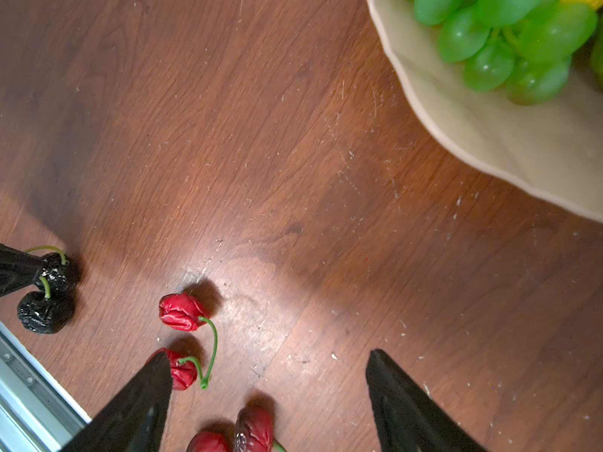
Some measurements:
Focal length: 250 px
(1) How far to the left or right of where the gripper is pointing is the fruit bowl located at (x=508, y=137), in millimeters?
Solution: 104 mm to the right
(2) Looking through the wrist camera, do I go up or down to face the fruit bowl located at (x=508, y=137) head-on?
Solution: Up
(3) Project the fingertip-to-fruit bowl located at (x=508, y=137) vector onto the approach axis: how long is it, in millimeters?
Solution: Approx. 49 mm
